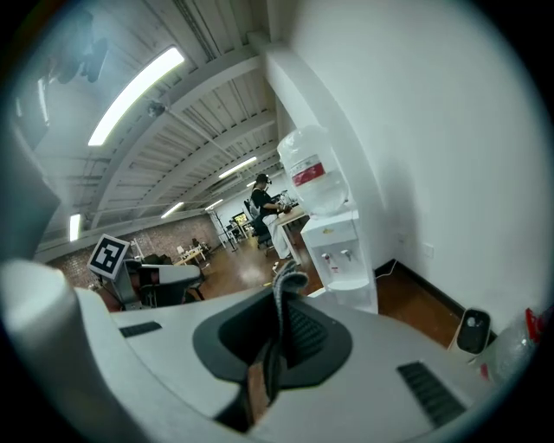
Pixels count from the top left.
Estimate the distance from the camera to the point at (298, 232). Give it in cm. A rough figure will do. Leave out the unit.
334

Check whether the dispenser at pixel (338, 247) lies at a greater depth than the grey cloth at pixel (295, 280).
Yes

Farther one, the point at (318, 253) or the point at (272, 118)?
point at (272, 118)

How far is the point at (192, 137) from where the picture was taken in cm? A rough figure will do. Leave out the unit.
206

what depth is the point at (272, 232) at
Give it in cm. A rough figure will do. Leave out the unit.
222

